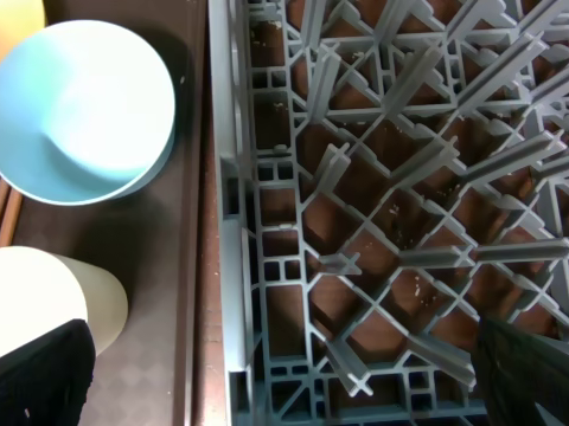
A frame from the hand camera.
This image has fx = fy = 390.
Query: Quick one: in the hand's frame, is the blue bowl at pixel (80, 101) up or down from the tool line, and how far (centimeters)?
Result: up: 3.0 cm
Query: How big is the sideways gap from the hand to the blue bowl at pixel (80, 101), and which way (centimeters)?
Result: left: 14.0 cm
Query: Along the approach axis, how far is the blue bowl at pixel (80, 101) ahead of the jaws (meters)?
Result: 0.208 m
